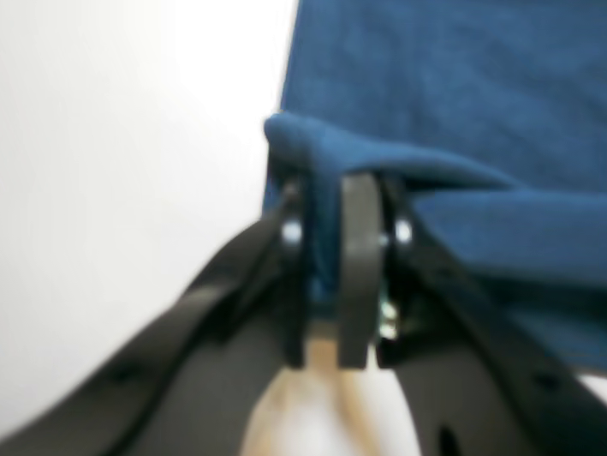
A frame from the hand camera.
Between the point at <181, 219> and the point at <443, 360>, the lens is nearest to the point at <443, 360>.
The point at <417, 345> sits 8.8 cm from the camera.
The point at <537, 262> is at a depth of 13.8 cm.
The distance from the camera to the point at <183, 14> is 18.3 cm.
The point at <324, 16> has a depth from the camera of 17.0 cm.
The direct distance between the point at <537, 262> and the point at <443, 360> works out to 7.9 cm.
